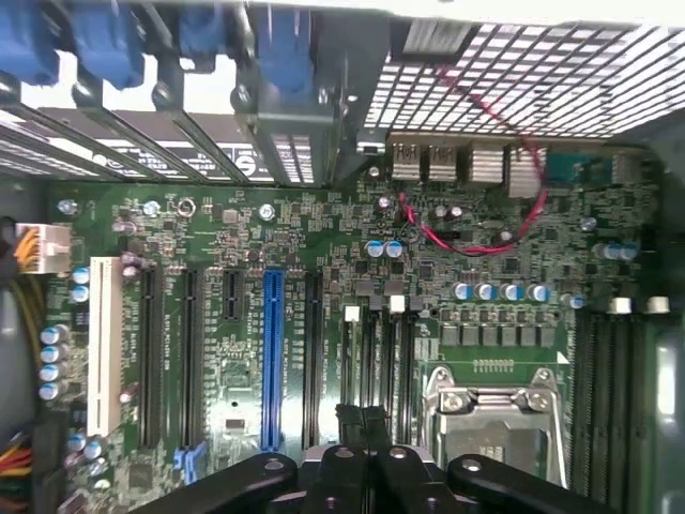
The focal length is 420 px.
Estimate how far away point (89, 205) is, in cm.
21.3
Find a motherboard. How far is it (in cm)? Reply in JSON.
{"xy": [222, 313], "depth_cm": 21.4}
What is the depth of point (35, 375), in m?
0.210
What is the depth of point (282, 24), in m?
0.088
